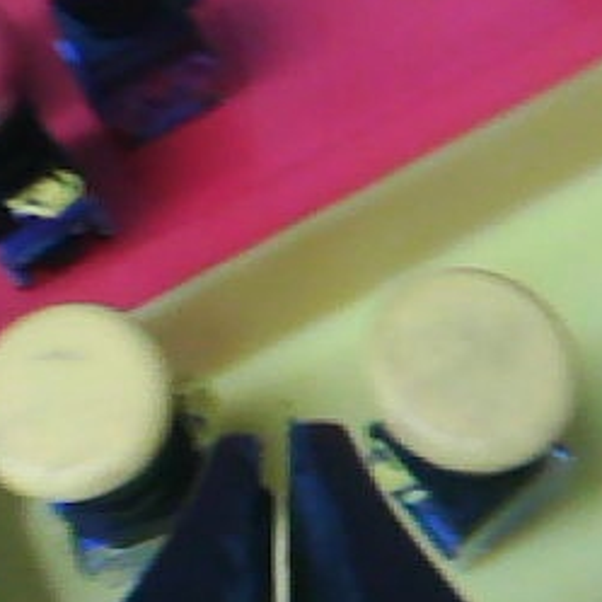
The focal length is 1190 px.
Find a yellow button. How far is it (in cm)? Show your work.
Location: (71, 404)
Edge pixels: (71, 305), (71, 501)
Size in the image = 501 − 305 = 196 px
Real size ≈ 3.7 cm
Depth = focal length × real size ÷ size in the image = 1190 × 3.7 ÷ 196 = 22.5 cm
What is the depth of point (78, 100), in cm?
34.5
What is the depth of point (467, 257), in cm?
30.6
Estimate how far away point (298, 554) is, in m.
0.093
